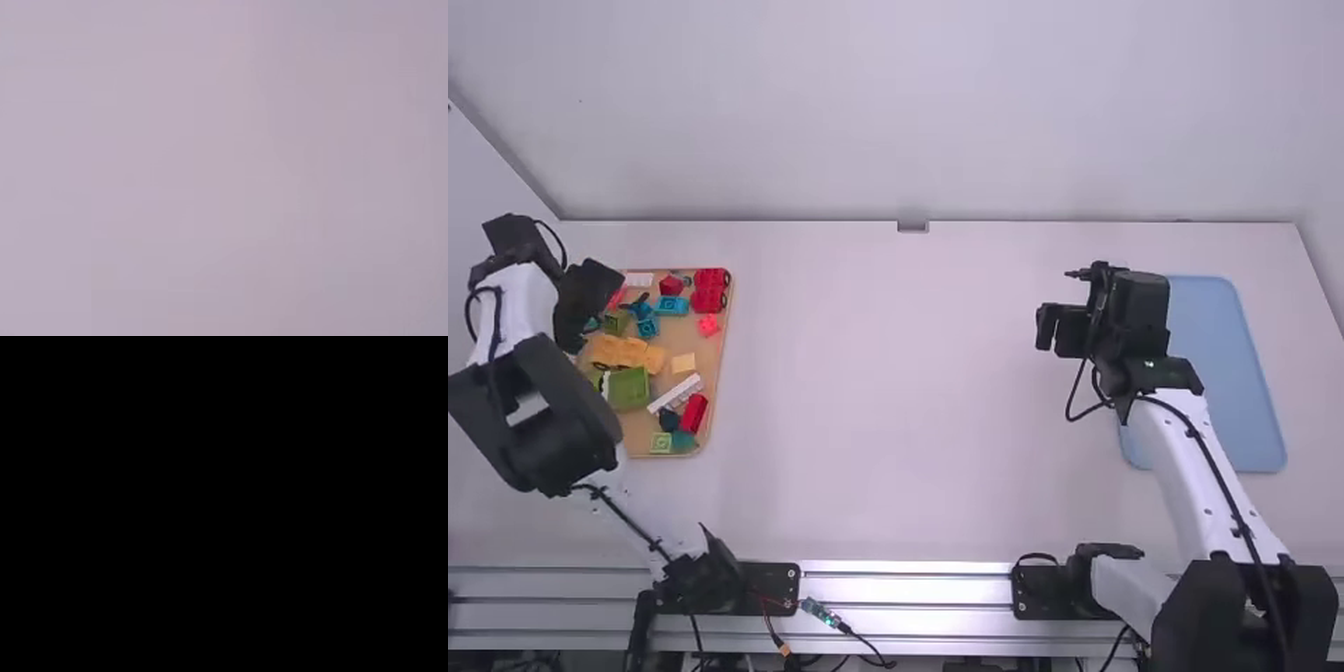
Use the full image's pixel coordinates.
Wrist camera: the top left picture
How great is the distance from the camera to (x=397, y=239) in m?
0.300

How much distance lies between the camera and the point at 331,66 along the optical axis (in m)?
0.346

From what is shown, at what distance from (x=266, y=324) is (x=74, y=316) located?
9.3 cm

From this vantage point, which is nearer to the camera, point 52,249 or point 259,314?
point 259,314

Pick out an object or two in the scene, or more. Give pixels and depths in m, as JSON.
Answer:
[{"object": "white tabletop", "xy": [210, 279], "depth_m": 0.300}]

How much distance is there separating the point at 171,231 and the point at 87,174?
57mm

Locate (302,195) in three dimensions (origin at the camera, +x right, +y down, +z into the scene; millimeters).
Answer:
(39, 15, 315)

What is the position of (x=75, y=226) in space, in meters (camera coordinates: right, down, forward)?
(-0.076, 0.030, 0.318)

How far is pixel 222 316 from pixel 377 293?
0.236 feet

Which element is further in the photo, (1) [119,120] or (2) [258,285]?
(1) [119,120]

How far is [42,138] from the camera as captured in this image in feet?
1.129

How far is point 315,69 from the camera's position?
0.346 metres

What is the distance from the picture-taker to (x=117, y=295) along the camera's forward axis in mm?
300

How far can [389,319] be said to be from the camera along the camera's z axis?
284 mm

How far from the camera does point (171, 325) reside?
0.291m

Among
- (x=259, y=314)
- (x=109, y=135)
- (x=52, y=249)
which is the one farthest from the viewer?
(x=109, y=135)

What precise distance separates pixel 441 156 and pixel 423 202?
0.027 m

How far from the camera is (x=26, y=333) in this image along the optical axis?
0.970ft
